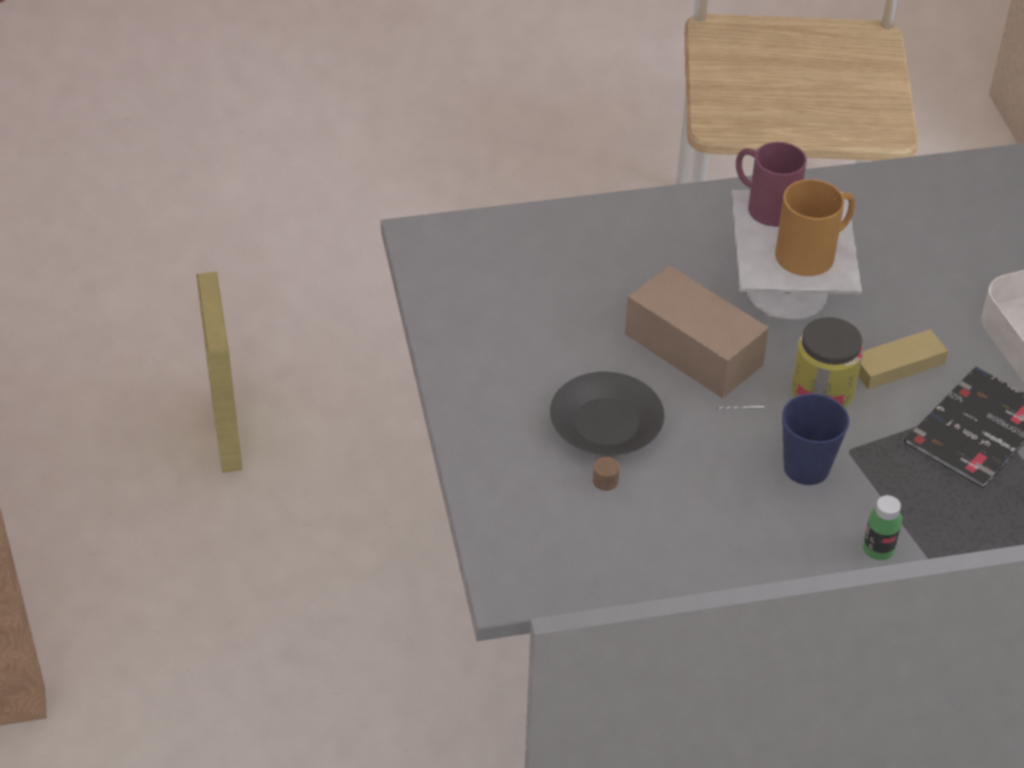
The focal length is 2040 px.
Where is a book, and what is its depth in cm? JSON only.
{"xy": [973, 427], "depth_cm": 283.7}
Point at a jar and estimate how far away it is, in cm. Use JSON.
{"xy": [828, 360], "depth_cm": 278.7}
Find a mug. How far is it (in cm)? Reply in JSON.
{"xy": [771, 178], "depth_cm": 290.8}
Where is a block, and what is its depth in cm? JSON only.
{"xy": [901, 359], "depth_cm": 290.2}
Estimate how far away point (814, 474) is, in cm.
274.9
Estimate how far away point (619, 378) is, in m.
2.877
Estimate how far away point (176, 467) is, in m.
3.889
